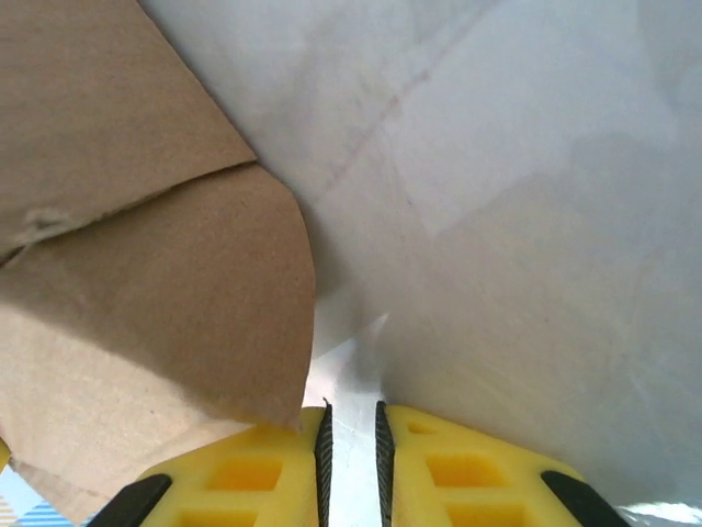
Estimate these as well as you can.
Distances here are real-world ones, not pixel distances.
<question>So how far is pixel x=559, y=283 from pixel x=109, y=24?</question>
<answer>0.084 meters.</answer>
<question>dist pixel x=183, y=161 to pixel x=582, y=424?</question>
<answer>0.077 meters.</answer>
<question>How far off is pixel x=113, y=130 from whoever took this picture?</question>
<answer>0.068 meters.</answer>
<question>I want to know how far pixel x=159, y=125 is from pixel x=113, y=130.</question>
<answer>0.007 meters.</answer>
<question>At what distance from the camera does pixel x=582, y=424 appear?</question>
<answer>0.067 meters.</answer>
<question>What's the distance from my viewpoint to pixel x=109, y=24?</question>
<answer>0.074 meters.</answer>
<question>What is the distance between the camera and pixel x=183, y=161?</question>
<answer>0.072 meters.</answer>
